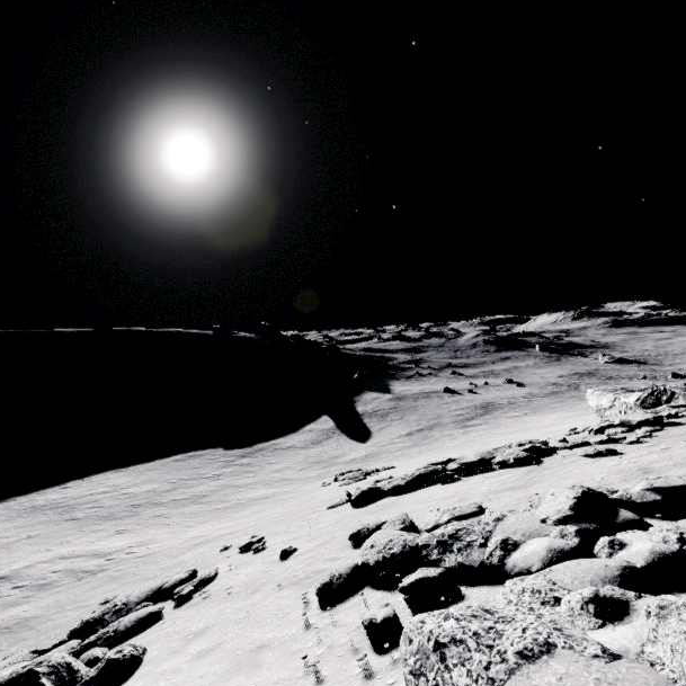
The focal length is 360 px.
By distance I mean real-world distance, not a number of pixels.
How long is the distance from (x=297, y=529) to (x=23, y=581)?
1497cm

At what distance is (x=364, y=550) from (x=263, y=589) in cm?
280

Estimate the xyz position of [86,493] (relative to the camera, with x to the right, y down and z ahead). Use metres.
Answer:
(-24.13, 14.33, 33.54)

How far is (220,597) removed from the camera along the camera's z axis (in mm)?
9178

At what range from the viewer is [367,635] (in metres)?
5.32

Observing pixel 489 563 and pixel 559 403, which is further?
pixel 559 403

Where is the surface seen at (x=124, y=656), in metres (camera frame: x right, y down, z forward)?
(-4.31, 6.20, 7.05)

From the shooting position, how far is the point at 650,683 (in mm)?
2656

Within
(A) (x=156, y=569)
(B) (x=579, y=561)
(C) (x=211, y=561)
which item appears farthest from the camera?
(A) (x=156, y=569)

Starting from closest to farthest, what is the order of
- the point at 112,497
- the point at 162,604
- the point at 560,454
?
the point at 162,604, the point at 560,454, the point at 112,497

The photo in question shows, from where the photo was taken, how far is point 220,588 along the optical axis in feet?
32.6

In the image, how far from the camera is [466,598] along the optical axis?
535 centimetres

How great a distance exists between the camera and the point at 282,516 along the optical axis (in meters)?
18.8

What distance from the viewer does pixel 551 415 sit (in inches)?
1546

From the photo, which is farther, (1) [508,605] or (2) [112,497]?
(2) [112,497]

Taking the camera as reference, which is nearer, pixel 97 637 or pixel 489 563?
pixel 489 563

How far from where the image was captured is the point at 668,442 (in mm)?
10657

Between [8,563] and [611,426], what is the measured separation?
31.1 meters

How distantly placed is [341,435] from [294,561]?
3821cm

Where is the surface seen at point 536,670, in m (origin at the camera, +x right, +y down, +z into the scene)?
(1.60, 2.72, 3.01)

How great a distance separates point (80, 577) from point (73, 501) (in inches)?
718

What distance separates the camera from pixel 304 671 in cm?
498

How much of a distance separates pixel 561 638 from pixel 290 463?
119ft
